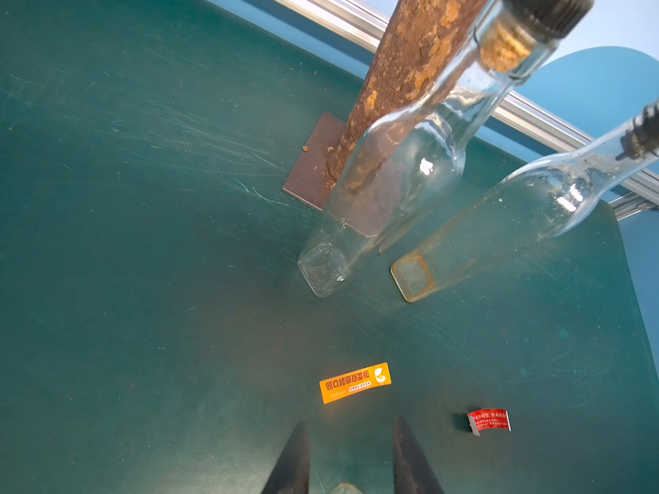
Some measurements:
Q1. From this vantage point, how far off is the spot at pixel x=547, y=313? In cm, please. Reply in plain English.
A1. Roughly 39.9 cm.

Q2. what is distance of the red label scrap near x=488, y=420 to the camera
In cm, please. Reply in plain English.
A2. Close to 30.3 cm.

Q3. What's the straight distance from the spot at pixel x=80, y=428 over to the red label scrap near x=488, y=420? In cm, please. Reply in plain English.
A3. Close to 39.4 cm.

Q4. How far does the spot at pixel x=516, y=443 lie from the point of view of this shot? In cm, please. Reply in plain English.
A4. Maybe 31.0 cm.

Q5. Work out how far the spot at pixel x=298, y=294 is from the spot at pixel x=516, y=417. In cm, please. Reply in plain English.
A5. Approximately 31.3 cm.

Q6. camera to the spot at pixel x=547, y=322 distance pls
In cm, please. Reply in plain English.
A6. Somewhere near 39.3 cm.

